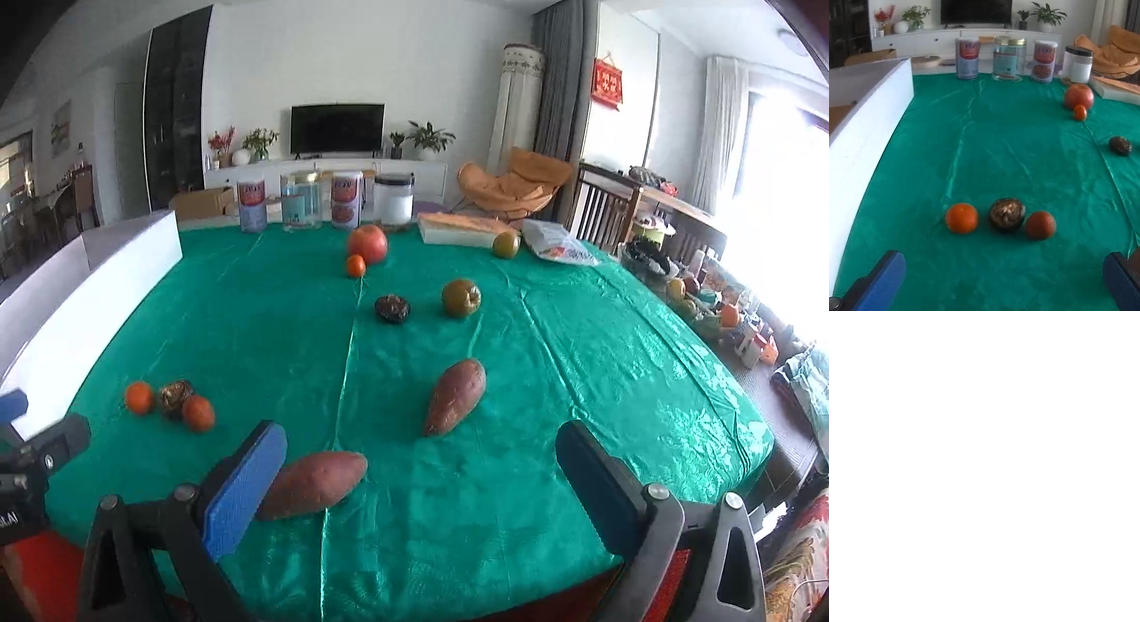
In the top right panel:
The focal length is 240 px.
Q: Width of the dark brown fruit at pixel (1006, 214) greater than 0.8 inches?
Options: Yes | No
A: Yes
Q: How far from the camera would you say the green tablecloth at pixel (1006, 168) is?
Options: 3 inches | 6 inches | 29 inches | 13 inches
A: 13 inches
